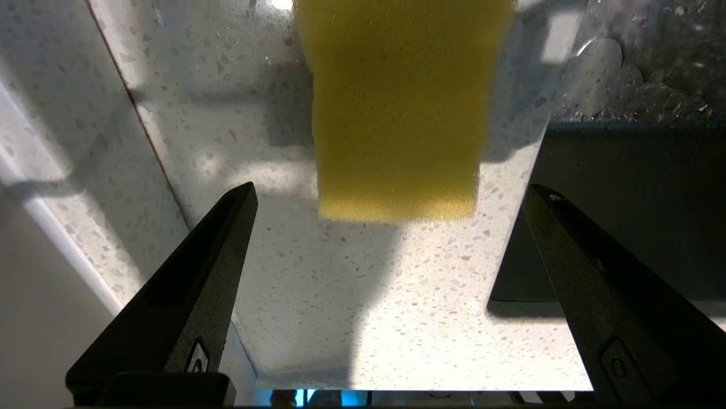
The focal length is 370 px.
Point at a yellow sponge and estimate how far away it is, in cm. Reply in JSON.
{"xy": [401, 53], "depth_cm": 10.4}
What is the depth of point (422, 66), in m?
0.106
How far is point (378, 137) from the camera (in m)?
0.119
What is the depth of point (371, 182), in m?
0.129
